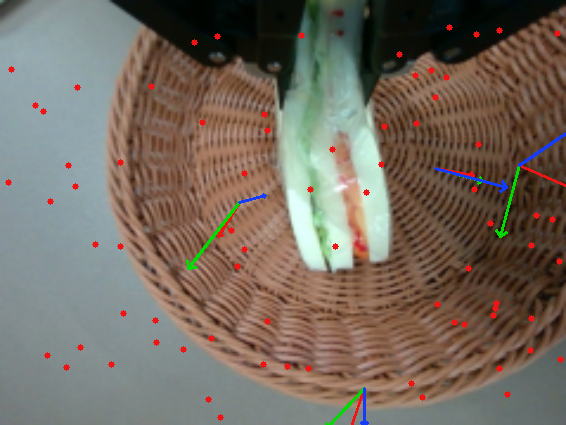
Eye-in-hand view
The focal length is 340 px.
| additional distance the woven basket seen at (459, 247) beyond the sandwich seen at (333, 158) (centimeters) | 7 |
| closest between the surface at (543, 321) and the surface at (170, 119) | surface at (543, 321) |
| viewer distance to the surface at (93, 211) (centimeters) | 25 |
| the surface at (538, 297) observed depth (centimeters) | 18 |
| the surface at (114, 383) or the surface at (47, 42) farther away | surface at (47, 42) |
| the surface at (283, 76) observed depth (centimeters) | 13 |
